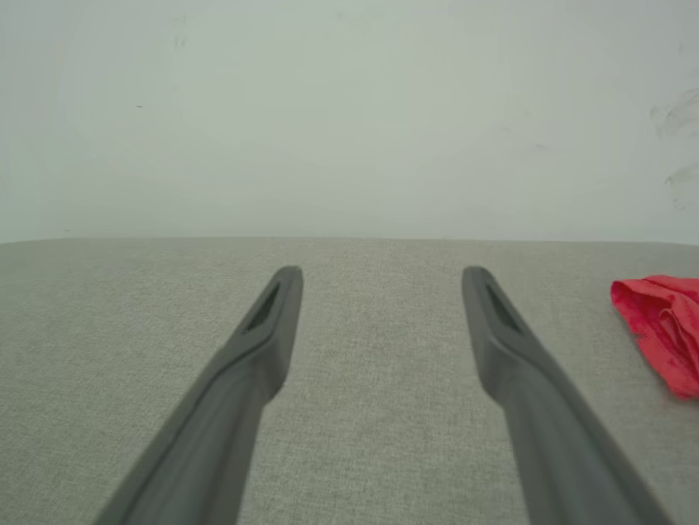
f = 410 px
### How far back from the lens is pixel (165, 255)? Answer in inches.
20.6 inches

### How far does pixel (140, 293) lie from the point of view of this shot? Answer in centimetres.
42.7 centimetres

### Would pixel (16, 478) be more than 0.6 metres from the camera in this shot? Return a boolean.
false

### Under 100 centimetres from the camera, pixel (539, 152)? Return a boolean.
true

